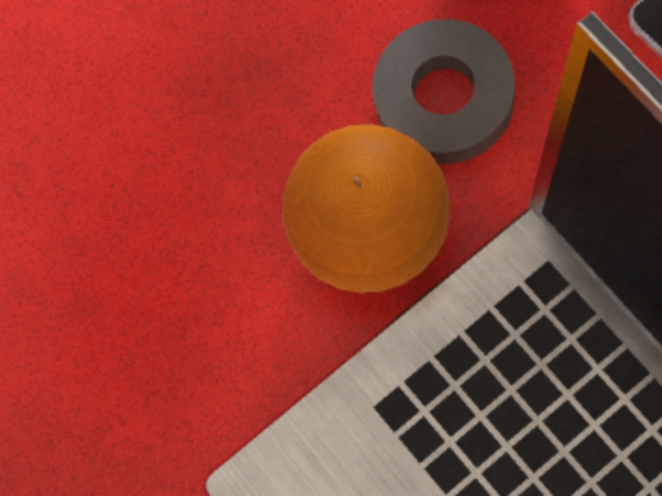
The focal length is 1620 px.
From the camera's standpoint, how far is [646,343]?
77.1 cm

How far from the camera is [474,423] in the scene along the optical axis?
2.529ft

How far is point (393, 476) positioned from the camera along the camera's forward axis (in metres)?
0.769

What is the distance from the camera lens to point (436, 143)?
80.3 cm

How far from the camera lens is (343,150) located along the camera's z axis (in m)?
0.753
